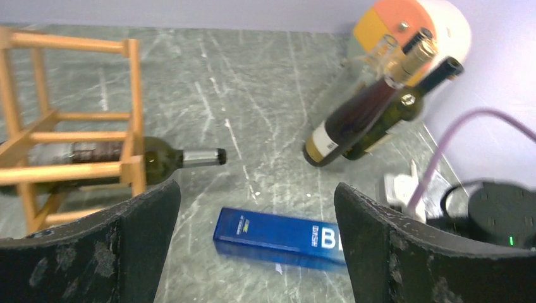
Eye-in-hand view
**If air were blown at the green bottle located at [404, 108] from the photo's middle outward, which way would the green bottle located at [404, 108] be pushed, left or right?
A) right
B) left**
A

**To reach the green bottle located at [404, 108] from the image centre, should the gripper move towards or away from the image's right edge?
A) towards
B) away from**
A

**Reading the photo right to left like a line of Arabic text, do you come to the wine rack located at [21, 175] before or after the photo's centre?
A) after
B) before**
A

